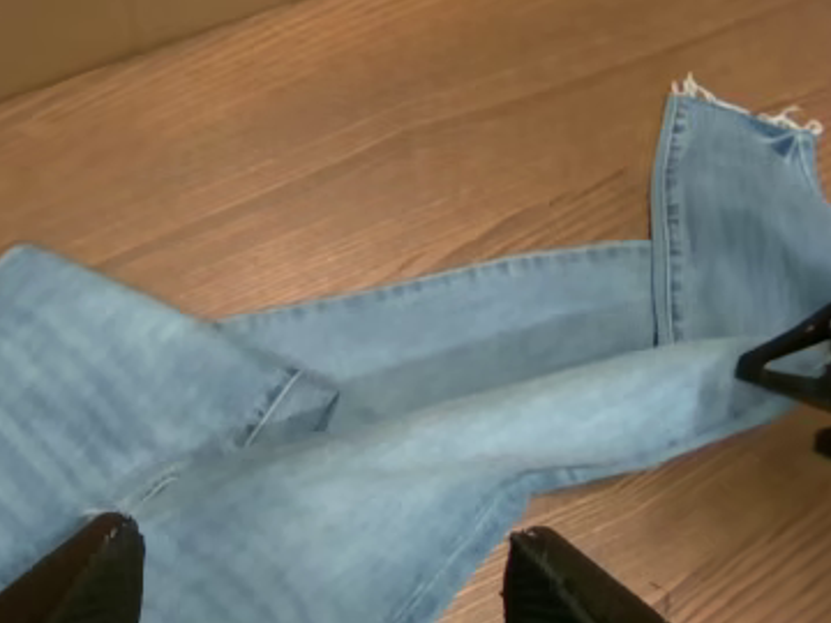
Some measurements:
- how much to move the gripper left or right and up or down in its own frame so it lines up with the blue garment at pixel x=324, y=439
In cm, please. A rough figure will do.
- left: 1cm / down: 25cm
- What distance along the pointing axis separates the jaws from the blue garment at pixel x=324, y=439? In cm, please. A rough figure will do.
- 35cm
